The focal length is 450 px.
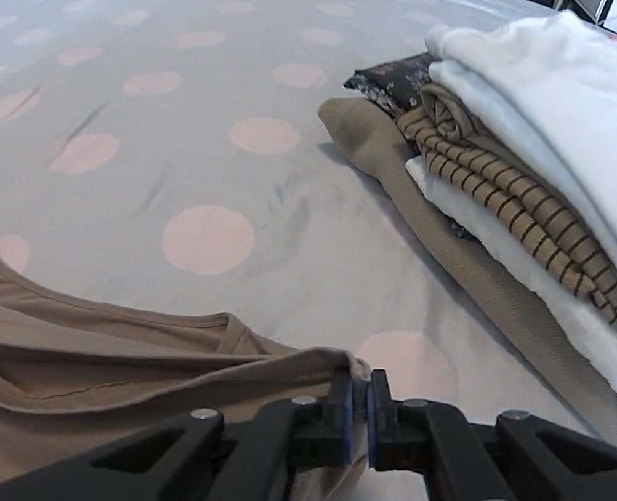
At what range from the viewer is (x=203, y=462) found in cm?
7.7

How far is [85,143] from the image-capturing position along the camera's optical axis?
0.432 meters

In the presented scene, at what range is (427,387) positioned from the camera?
0.958 ft

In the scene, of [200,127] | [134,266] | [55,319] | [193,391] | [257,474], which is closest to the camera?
[257,474]

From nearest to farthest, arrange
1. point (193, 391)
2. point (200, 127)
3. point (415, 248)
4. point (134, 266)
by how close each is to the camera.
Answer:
point (193, 391)
point (134, 266)
point (415, 248)
point (200, 127)

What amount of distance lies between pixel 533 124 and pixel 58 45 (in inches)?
27.07

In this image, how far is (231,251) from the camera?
0.356 meters

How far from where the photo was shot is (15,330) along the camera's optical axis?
0.765ft

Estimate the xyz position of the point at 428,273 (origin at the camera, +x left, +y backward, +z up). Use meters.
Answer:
(-0.096, -0.362, -0.018)

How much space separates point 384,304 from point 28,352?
24.5 cm

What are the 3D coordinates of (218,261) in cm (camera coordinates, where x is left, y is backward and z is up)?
(6.9, -34.8, -0.8)

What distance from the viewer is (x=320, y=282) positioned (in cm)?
34.5

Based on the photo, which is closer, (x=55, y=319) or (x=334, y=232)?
(x=55, y=319)

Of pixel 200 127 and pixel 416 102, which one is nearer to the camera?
pixel 416 102

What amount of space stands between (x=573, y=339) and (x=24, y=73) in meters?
0.721

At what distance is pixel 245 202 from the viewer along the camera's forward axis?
1.296ft

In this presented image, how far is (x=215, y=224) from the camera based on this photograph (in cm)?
37.4

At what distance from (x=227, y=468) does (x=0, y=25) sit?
3.318ft

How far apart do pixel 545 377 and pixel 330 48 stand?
545 millimetres

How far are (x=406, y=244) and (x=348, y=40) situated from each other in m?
0.433

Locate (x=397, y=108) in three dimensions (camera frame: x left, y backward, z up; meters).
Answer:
(-0.078, -0.399, 0.129)

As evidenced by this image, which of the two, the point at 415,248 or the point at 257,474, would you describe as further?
the point at 415,248

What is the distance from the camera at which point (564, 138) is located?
0.792 ft
